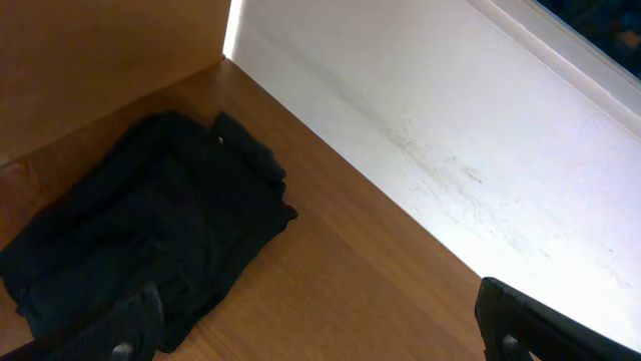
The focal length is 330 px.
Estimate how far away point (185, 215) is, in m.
0.431
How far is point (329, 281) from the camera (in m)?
0.540
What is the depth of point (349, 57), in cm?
54.6
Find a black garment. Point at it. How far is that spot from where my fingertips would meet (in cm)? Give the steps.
Where the fingertips would meet: pixel (317, 296), depth ~ 9.5 cm
Black garment: pixel (167, 219), depth ~ 42.1 cm
Forward = object depth - fingertip depth = 42.1 - 9.5 = 32.6 cm
Right of the fingertips ~ -19.8 cm
Down from the fingertips ~ 1.5 cm
Distance = sqrt(forward**2 + right**2 + down**2) = sqrt(32.6**2 + (-19.8)**2 + 1.5**2) = 38.2 cm
